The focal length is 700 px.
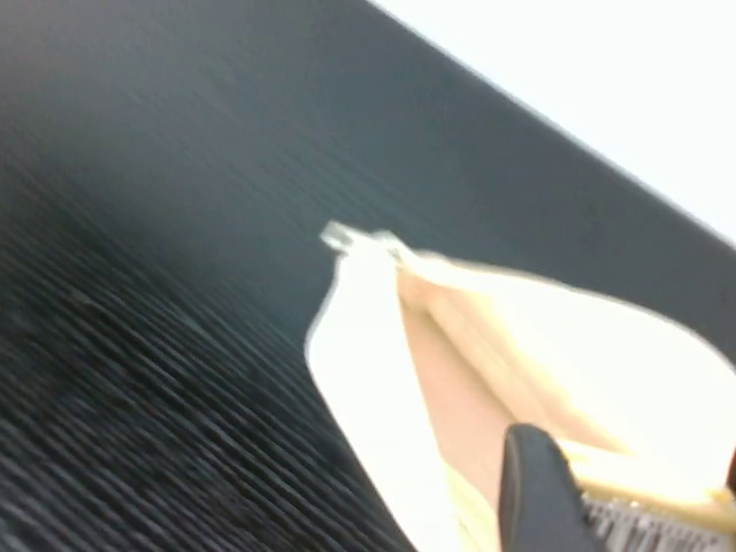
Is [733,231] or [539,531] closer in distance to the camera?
[539,531]

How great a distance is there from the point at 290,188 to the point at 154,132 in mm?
70

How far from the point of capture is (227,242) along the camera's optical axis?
31.6 centimetres

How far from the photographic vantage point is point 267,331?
300 mm

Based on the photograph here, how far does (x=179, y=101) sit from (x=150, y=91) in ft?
0.047

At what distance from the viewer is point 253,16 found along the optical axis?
1.181ft

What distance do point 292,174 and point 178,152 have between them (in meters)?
0.055

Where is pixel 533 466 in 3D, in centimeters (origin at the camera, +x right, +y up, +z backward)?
(2.3, -2.5, -9.8)

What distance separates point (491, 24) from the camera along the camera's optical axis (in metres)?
0.368

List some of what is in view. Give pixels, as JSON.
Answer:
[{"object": "yellowish eraser", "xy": [644, 519]}, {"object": "pencil case", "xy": [483, 358]}]

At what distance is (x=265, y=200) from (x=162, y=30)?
4.29 inches

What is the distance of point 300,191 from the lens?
32.8 cm

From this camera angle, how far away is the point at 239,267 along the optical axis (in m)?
0.312

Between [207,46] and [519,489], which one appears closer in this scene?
[519,489]

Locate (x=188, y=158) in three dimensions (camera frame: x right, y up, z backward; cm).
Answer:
(-8.4, 6.3, -33.0)

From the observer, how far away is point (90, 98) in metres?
0.333

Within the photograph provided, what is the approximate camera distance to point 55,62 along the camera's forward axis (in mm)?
338
